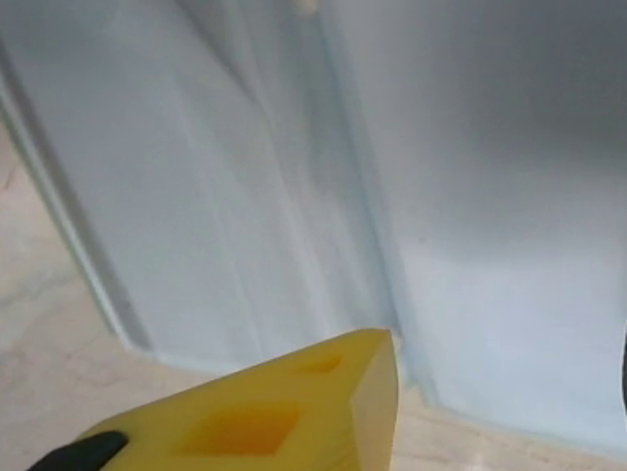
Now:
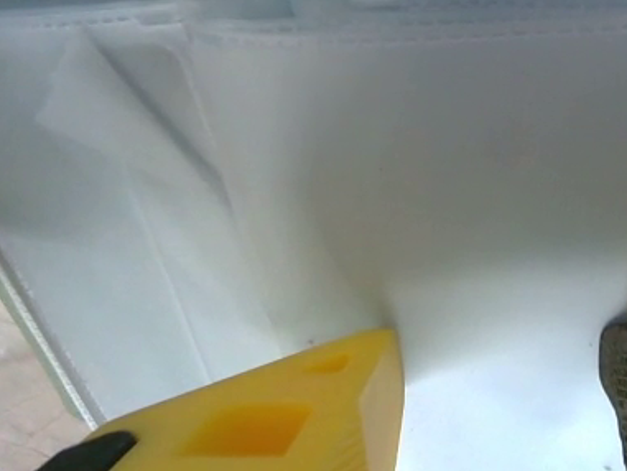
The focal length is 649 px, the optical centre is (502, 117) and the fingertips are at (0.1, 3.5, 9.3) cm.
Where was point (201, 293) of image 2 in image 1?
[239, 204]
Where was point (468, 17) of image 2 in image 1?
out of view
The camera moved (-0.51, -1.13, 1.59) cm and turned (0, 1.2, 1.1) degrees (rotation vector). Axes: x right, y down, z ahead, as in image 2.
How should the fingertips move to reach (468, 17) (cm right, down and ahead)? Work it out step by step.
Same point in image 1: out of view, so can't triangulate
Depth ≈ 8.3 cm
Right of the camera = (x − centre x) × depth ÷ focal length = (468 − 502) × 8.3 ÷ 649 = -0.4 cm
Down from the camera = (y − centre y) × depth ÷ focal length = (17 − 117) × 8.3 ÷ 649 = -1.3 cm
From the fingertips = (right, down, depth) − fingertips = (-0.4, -1.3, 8.3) − (0.1, 3.5, 9.3) = (-0.5, -4.8, -1.0) cm
Between the fingers? no
